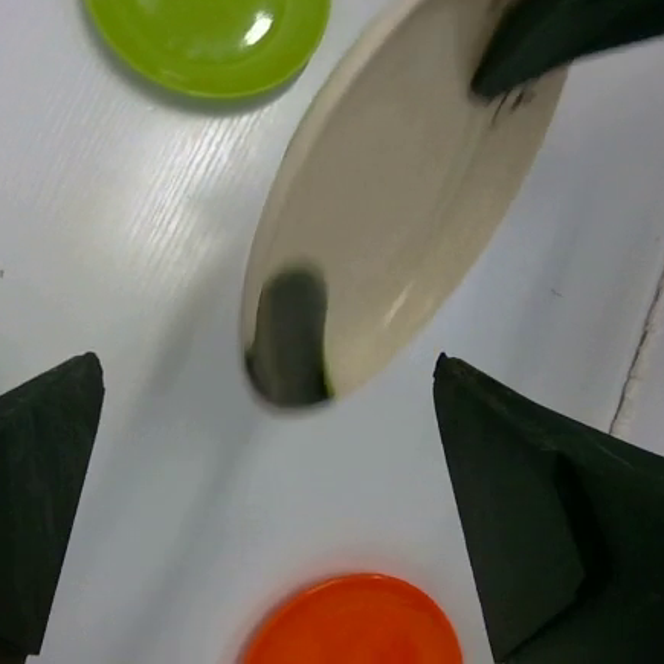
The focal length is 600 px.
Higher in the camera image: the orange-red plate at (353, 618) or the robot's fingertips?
the robot's fingertips
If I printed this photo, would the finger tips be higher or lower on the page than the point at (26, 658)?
higher
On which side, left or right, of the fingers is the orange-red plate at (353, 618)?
right
